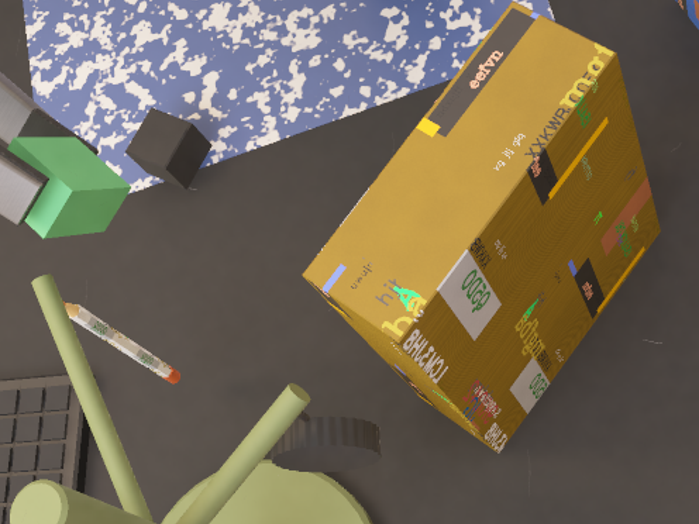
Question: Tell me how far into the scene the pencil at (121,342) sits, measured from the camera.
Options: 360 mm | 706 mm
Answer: 706 mm

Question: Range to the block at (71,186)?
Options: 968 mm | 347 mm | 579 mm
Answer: 579 mm

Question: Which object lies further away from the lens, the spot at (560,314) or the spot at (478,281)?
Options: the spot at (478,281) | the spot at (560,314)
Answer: the spot at (560,314)

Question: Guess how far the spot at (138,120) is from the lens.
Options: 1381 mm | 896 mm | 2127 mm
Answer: 896 mm

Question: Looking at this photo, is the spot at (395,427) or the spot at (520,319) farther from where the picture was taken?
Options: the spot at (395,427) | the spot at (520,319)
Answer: the spot at (395,427)

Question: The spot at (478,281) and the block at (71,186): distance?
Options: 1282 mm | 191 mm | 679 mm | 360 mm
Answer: 191 mm

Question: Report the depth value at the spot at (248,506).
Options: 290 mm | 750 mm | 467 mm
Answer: 750 mm

